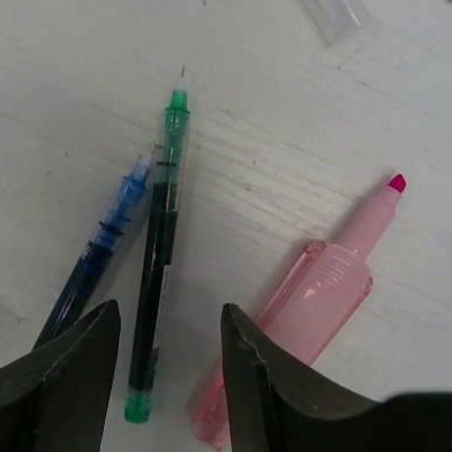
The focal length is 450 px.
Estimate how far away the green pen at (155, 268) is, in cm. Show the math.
Real span: about 12.4 cm
Opposite edges: (135, 422), (182, 69)
Apparent span = sqrt((182 - 135)^2 + (422 - 69)^2) = 356 px
Distance from the camera = focal length * real span / apparent span = 450 * 12.4 / 356 = 15.7 cm
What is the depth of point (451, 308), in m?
0.167
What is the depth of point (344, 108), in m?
0.155
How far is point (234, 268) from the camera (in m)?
0.162
